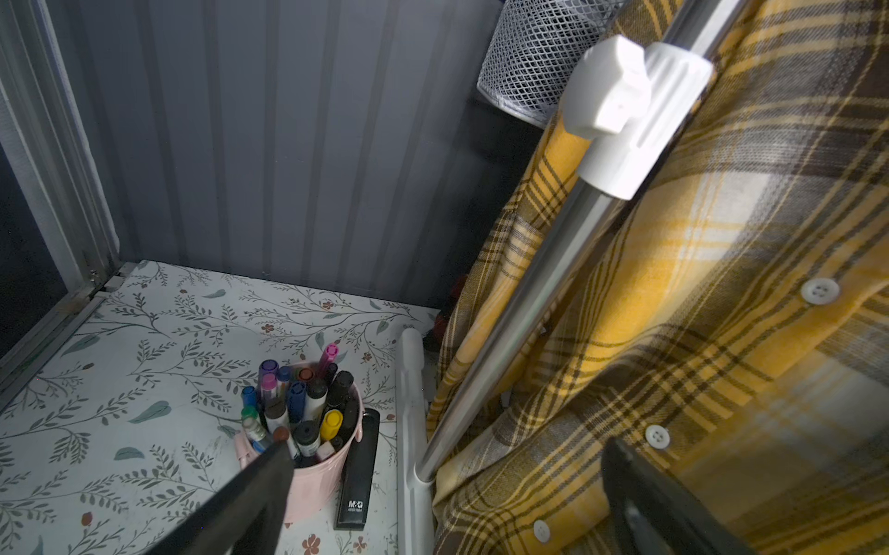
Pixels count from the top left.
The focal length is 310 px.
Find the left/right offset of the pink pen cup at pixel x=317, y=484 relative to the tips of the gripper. 10.8 centimeters to the left
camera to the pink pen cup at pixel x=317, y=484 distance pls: 26.6 centimeters
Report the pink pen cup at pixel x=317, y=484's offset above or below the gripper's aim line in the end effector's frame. 18.1 centimeters down
